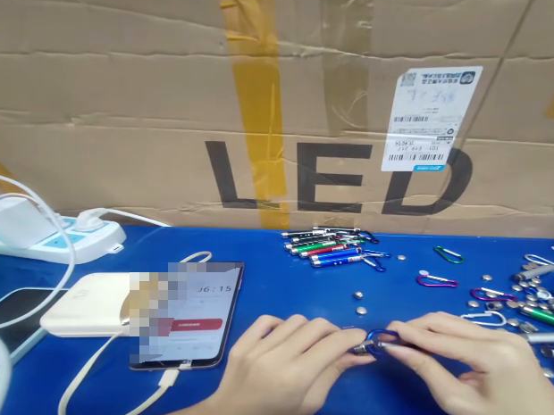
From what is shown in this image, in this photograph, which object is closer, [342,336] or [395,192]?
[342,336]

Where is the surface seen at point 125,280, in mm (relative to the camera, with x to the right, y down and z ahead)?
(-149, 96, 283)

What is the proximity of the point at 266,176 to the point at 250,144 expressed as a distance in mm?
53

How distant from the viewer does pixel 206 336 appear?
0.236 meters

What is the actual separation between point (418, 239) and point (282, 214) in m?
0.210

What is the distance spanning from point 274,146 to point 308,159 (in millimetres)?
45

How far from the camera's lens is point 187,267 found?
33.7cm

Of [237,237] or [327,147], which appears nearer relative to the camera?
[327,147]

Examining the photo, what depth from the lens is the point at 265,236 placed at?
42.8 centimetres

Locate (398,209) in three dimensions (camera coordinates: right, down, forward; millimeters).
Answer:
(172, 4, 389)

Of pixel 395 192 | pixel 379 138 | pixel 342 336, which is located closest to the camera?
pixel 342 336

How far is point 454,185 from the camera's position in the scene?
14.02 inches

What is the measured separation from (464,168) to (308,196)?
199 mm

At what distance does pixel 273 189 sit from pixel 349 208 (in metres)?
0.111

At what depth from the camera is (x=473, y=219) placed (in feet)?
1.240

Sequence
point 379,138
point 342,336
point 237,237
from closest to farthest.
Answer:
point 342,336 < point 379,138 < point 237,237

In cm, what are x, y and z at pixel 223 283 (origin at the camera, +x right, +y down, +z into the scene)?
(-6.0, 11.2, 30.6)

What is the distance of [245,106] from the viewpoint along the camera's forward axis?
13.60 inches

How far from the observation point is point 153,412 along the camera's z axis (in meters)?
0.180

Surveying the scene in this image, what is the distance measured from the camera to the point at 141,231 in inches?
18.73

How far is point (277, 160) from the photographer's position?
1.240ft

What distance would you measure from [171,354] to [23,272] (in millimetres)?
303

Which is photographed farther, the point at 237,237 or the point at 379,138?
the point at 237,237
